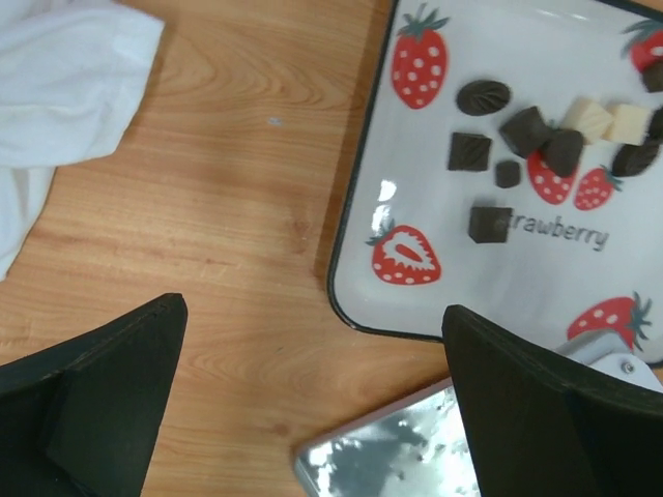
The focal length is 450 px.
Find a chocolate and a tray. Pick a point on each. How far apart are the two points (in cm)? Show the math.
Chocolate: at (485, 95), depth ≈ 30.1 cm
Tray: at (631, 279), depth ≈ 38.3 cm
Offset in the image plane ≈ 20.4 cm
Depth offset = 38.3 − 30.1 = 8.2 cm
Total distance = √(offset in the image plane² + depth offset²) = √(20.4² + 8.2²) = 22.0 cm
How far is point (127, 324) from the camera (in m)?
0.112
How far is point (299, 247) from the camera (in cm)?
33.0
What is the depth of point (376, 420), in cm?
38.0
